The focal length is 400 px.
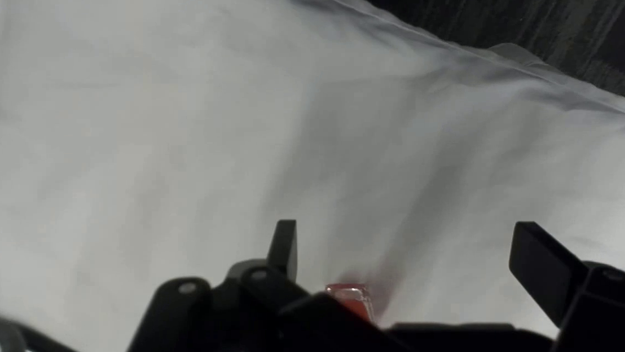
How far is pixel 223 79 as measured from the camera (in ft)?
0.680

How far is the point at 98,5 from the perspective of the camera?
0.642 feet

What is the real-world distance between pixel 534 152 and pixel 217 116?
17.3cm

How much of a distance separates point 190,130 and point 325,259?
0.106 m

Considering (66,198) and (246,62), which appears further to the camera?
(66,198)

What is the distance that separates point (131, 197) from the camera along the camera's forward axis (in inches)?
8.92

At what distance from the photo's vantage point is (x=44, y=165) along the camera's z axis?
0.220m

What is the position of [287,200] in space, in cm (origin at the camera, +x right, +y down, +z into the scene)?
(-1.4, 1.4, 22.8)

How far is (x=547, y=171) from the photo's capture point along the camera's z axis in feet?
0.725

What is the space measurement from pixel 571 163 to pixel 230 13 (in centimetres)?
19.9

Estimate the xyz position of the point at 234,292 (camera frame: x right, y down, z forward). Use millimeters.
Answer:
(-22, 33, 114)

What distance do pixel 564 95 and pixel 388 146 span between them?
98mm

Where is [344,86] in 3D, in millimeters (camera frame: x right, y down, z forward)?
(17, -46, 208)

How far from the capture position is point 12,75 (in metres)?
0.205

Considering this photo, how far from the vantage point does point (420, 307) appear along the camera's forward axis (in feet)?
0.820

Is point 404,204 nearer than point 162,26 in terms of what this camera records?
No

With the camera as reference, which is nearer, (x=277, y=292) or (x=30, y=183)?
(x=277, y=292)

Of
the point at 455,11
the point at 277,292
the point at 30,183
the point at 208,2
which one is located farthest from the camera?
the point at 455,11

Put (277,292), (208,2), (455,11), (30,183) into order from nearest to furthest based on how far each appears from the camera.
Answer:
1. (277,292)
2. (208,2)
3. (30,183)
4. (455,11)

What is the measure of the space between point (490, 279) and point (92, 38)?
0.255m

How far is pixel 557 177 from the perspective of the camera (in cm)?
22.2

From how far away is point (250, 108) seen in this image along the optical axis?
212mm

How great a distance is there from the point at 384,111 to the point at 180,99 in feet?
0.348
